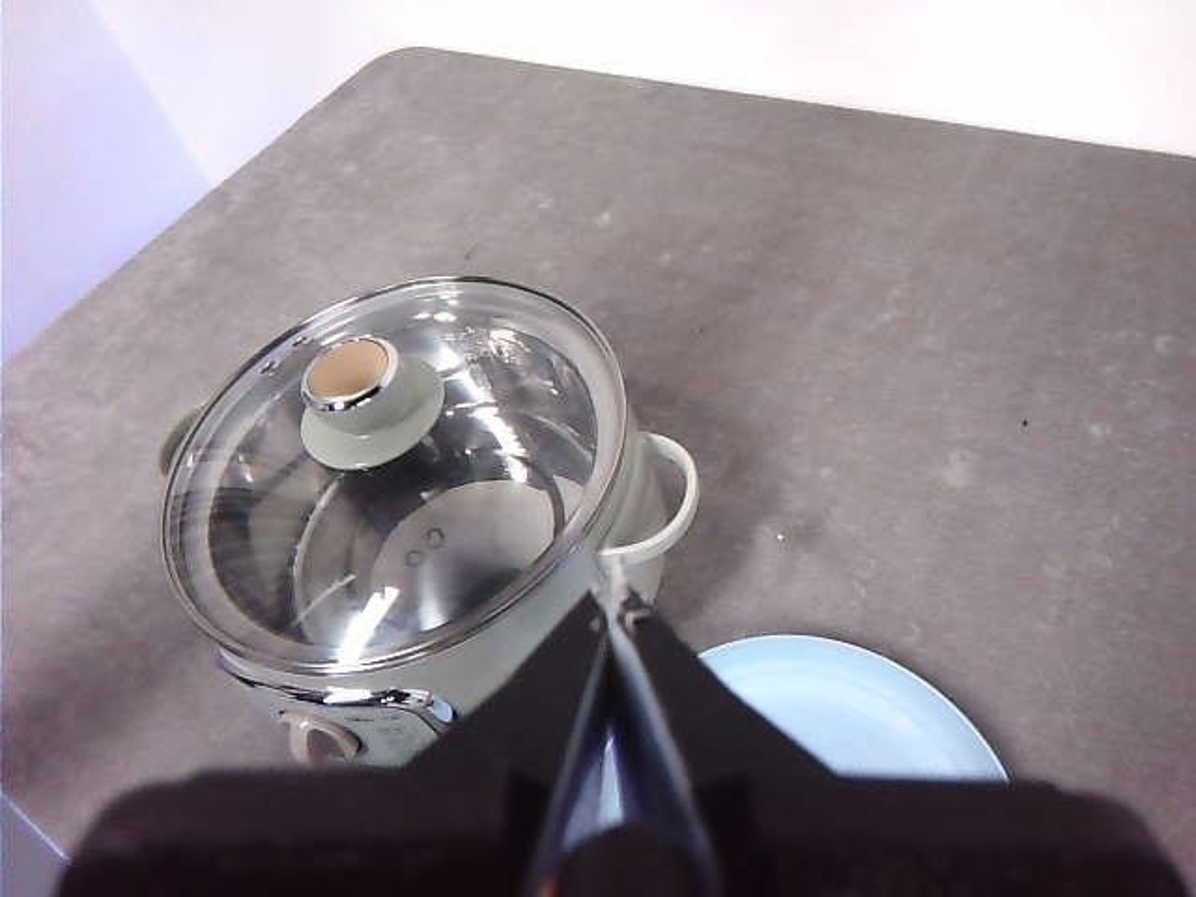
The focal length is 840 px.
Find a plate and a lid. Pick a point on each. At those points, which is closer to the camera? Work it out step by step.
Plate: pixel (841, 699), depth ≈ 41.0 cm
Lid: pixel (408, 410), depth ≈ 34.5 cm
Comparison: 34.5 < 41.0
Answer: lid
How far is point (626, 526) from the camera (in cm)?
36.3
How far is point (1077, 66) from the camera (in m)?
0.586
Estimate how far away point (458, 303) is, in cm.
42.4
